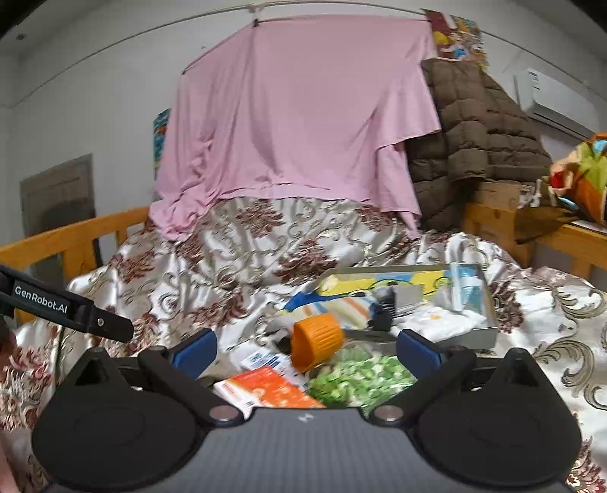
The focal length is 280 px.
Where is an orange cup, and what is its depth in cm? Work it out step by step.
Pixel: (317, 338)
Opposite edges: (303, 319), (324, 360)
Size in the image = sqrt((324 - 303)**2 + (360 - 319)**2) = 46 px
True size ~ 5.0 cm
Depth = focal length * true size / size in the image = 280 * 5.0 / 46 = 30.4 cm
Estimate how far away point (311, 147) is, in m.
1.14
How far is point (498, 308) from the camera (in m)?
0.40
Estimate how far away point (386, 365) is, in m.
0.31
